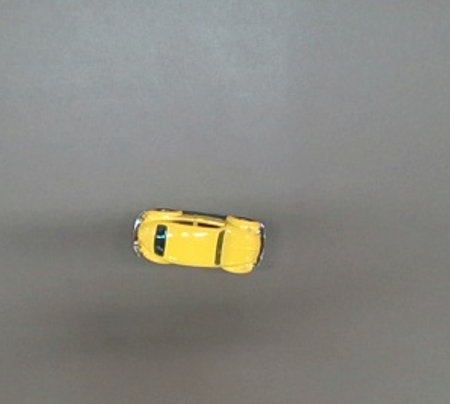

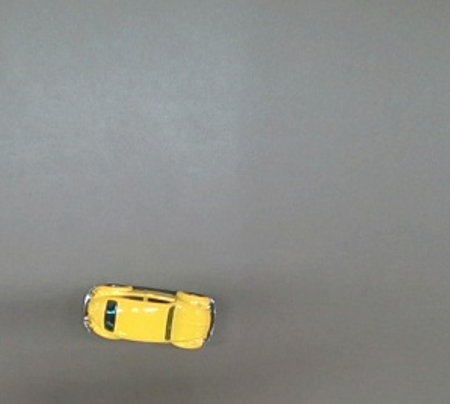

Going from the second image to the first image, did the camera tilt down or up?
down

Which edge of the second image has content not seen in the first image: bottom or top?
top

